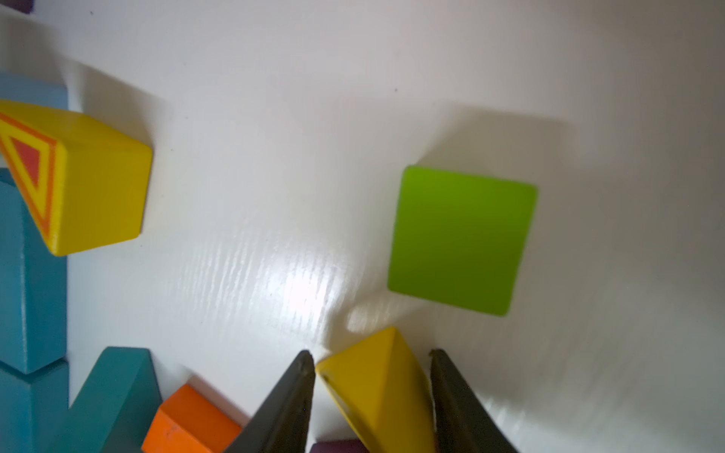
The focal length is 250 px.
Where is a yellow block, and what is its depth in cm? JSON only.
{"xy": [79, 167], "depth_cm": 8.5}
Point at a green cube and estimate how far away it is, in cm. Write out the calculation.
Position in the image: (464, 216)
Edges: (394, 226), (522, 251)
Size in the image = √((522 − 394)² + (251 − 226)²) = 130 px
True size ≈ 3.2 cm
Distance from the camera = focal length × true size ÷ size in the image = 250 × 3.2 ÷ 130 = 6.2 cm
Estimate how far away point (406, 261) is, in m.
0.068
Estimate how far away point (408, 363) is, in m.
0.095
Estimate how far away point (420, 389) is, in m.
0.092
